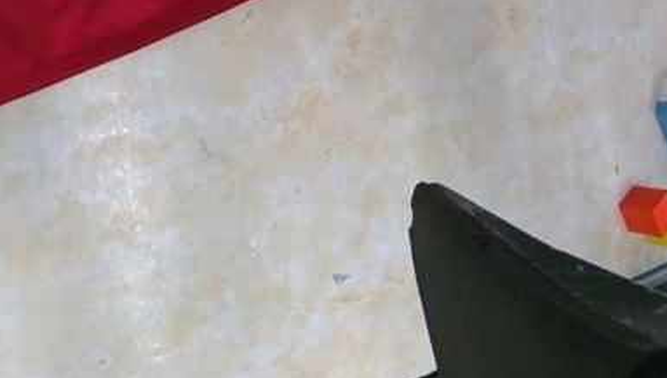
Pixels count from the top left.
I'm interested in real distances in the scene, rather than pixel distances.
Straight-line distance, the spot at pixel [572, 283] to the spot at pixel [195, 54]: 28.8 cm.
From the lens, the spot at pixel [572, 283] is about 10.3 cm away.
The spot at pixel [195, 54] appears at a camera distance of 36.3 cm.
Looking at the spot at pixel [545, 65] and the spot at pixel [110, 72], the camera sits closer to the spot at pixel [110, 72].
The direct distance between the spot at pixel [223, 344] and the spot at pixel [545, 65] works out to 29.2 cm.
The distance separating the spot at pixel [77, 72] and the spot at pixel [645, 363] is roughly 29.1 cm.
